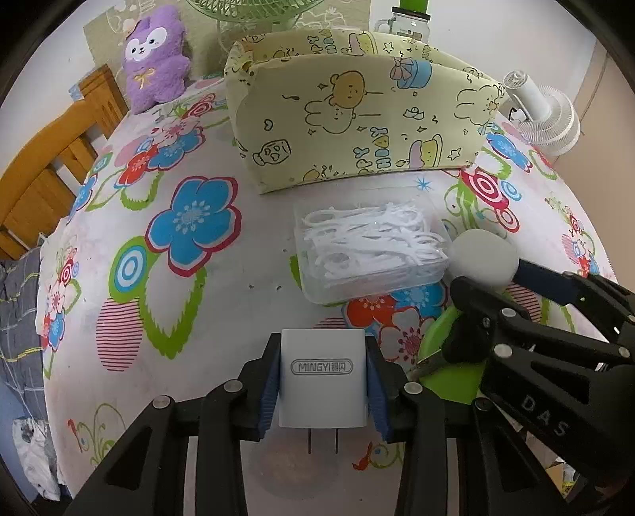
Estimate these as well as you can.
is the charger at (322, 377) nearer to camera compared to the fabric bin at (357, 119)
Yes.
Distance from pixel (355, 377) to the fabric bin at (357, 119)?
Best guess: 14.1 cm.
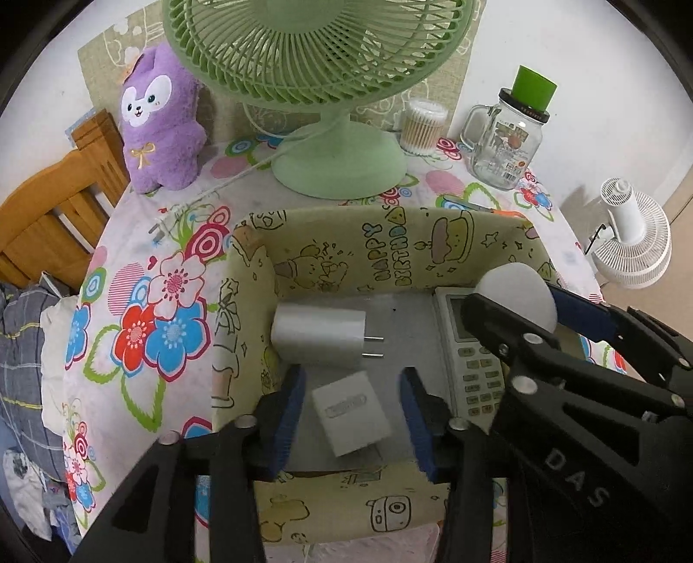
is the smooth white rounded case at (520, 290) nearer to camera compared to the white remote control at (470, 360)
Yes.
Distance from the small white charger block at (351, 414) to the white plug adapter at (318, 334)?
Best guess: 5.4 cm.
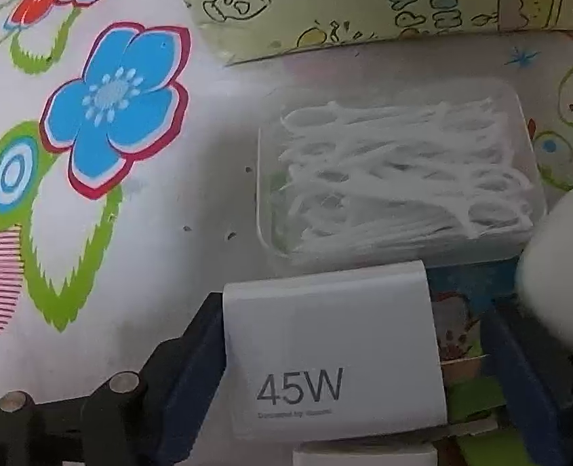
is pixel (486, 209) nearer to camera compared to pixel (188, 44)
Yes.
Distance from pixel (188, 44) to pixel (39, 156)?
Best guess: 9.1 cm.
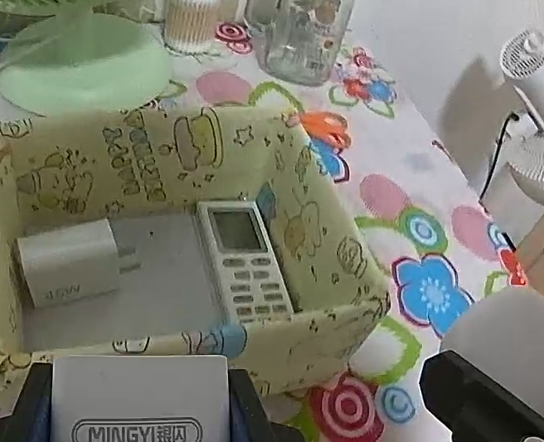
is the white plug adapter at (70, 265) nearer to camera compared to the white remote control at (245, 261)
Yes.
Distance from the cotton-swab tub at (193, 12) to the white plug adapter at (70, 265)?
Best guess: 32.6 cm.
